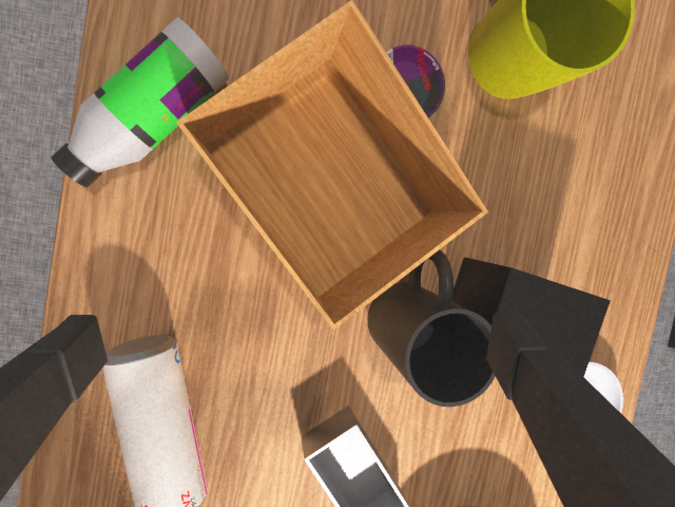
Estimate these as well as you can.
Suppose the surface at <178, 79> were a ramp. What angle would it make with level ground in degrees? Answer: 27°
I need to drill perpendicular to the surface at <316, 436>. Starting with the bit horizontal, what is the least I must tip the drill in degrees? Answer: 0°
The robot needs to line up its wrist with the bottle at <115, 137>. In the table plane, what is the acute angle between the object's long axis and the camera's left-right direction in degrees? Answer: 43°
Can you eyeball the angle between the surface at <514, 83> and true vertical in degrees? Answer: 3°
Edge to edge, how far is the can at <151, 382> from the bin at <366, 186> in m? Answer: 0.10 meters
